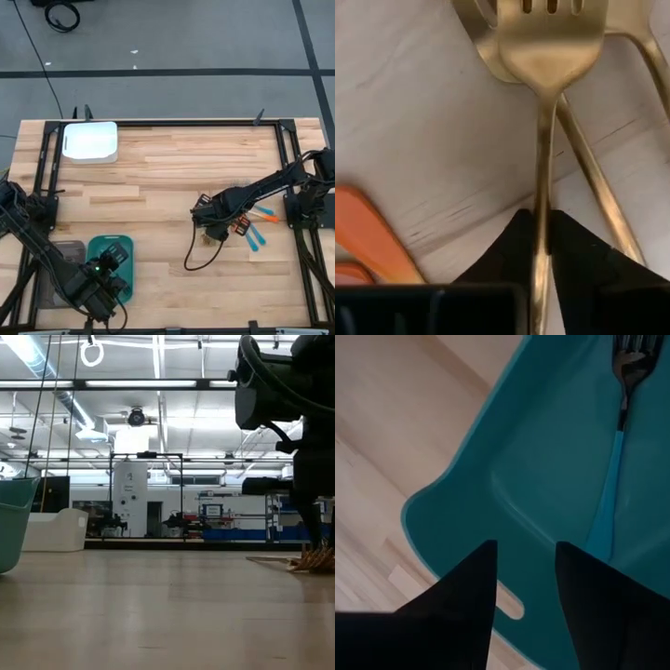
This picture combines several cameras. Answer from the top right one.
Operator: Judging from the image, how far is the desk near column 361, row 111 from the spot at column 535, row 38? In mm, please.
Robot: 53
Operator: Judging from the image, how far is the spot at column 436, row 115 from the gold fork near column 546, row 111? In mm, please.
Robot: 32
Operator: Judging from the image, how far is the spot at column 587, row 139 from the spot at column 477, row 103? In mm, please.
Robot: 37
Operator: Judging from the image, how far is the spot at column 648, row 184 from the spot at column 409, row 167? In mm, please.
Robot: 83
Operator: How much extra depth does the spot at column 409, row 167 have over the spot at column 535, row 38? In mm, please.
Robot: 23
Operator: The gold fork near column 546, row 111 is how far from the camera? In mm, please.
Robot: 83
Operator: Give me the depth of the desk near column 361, row 111. In mm, please.
Robot: 88
